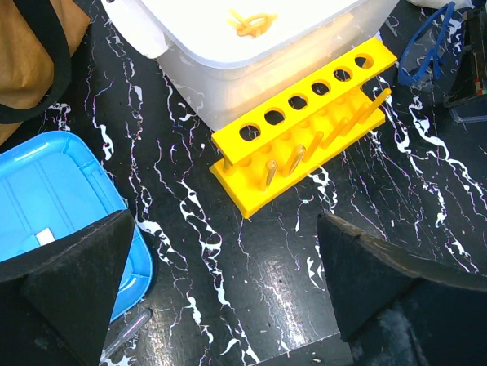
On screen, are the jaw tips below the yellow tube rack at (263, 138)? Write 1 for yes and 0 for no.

1.

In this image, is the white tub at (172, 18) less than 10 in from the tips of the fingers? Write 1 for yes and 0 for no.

1

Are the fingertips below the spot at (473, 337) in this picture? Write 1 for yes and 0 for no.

0.

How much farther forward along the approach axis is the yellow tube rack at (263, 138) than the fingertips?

About 6.0 in.

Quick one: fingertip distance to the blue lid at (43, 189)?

About 12.5 in.

